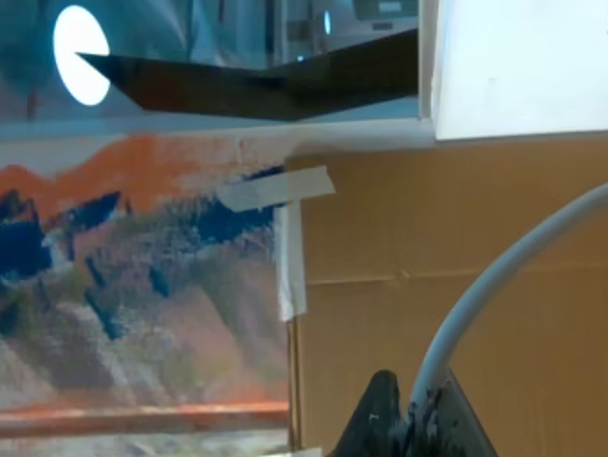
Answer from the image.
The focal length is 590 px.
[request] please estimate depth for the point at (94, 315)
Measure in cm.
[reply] 99.4 centimeters.
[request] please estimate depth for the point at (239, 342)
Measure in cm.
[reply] 95.0 centimeters.
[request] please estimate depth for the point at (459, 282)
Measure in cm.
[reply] 90.0 centimeters.
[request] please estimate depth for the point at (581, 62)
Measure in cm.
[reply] 66.0 centimeters.
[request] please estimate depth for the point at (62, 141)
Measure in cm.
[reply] 105.0 centimeters.
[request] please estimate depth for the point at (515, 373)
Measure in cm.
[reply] 86.9 centimeters.
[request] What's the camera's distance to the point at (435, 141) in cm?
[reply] 93.9 centimeters.
